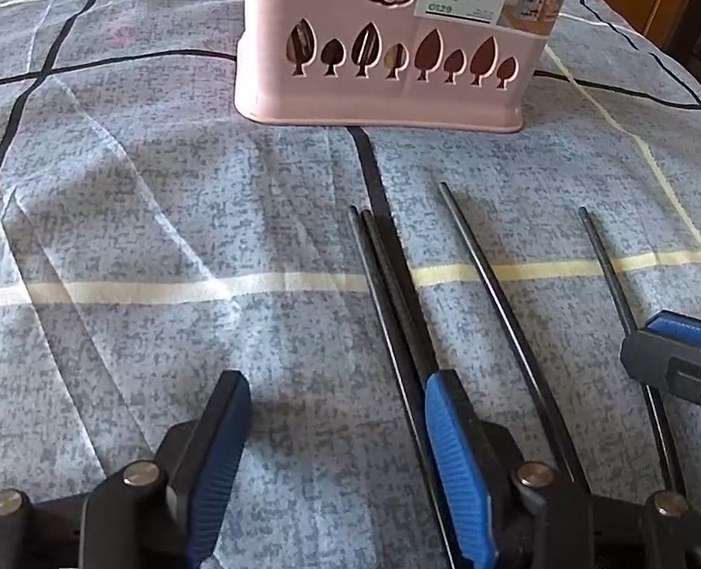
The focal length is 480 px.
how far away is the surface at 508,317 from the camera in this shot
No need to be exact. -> 150mm.
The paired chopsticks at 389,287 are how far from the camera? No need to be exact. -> 155mm.
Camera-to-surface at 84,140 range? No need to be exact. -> 175mm.
